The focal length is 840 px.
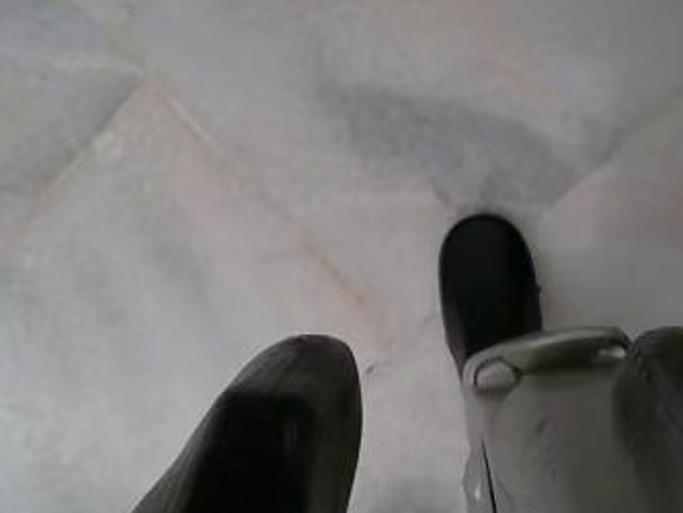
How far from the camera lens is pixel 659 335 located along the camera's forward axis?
96 mm

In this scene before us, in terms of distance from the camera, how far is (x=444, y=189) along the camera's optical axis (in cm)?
63.3

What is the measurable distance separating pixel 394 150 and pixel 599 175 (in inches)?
6.14

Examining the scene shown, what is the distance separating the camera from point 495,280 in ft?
1.98

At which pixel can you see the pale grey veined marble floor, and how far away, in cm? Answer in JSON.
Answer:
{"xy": [76, 128], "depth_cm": 68.2}

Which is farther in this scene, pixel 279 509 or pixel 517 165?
pixel 517 165

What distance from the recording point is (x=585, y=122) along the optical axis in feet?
2.01

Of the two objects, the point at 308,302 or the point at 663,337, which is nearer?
the point at 663,337

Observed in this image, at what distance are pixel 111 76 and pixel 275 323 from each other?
22.8 cm

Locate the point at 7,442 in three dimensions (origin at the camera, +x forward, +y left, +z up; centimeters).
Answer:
(71.9, 27.8, -15.7)

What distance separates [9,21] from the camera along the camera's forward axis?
0.69 m

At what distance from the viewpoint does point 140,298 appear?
68.6 centimetres

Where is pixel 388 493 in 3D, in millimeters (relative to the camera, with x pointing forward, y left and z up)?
(662, -38, -192)

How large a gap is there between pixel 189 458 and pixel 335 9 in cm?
59.8

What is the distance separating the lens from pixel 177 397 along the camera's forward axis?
2.257 feet

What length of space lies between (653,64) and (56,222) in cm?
47.9

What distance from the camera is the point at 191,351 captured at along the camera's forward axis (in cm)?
68.2
